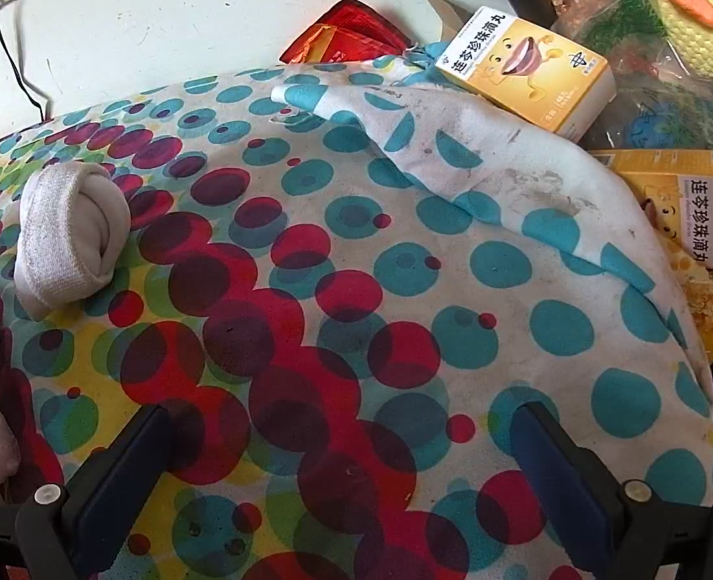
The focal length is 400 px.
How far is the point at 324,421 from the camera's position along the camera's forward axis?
0.114 meters

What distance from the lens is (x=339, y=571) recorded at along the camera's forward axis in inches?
3.46

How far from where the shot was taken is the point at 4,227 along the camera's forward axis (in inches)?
6.53

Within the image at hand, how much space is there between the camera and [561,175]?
0.489ft

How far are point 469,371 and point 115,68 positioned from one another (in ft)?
1.031

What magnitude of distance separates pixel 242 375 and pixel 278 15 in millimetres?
254

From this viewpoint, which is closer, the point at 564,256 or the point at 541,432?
the point at 541,432

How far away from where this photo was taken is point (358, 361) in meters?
0.127

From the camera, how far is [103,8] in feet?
0.618

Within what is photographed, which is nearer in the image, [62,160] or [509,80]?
[509,80]

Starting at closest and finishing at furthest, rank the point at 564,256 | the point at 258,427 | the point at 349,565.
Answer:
1. the point at 349,565
2. the point at 258,427
3. the point at 564,256

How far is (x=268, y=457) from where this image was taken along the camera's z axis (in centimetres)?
10.7

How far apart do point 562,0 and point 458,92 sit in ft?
0.516

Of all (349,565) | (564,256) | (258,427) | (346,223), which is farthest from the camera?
(346,223)

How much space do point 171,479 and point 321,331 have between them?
6.9 centimetres

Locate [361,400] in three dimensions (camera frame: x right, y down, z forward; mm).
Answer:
(2, 34, 119)

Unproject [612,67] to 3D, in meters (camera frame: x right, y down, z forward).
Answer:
(0.167, -0.143, 0.189)

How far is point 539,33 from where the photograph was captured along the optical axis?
0.518ft

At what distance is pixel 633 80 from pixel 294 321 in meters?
0.255

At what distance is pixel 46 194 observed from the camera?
111 millimetres

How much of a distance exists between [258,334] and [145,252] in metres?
0.068

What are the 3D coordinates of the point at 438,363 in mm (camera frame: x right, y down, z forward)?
(27, 24, 127)

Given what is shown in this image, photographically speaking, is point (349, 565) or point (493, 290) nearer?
point (349, 565)
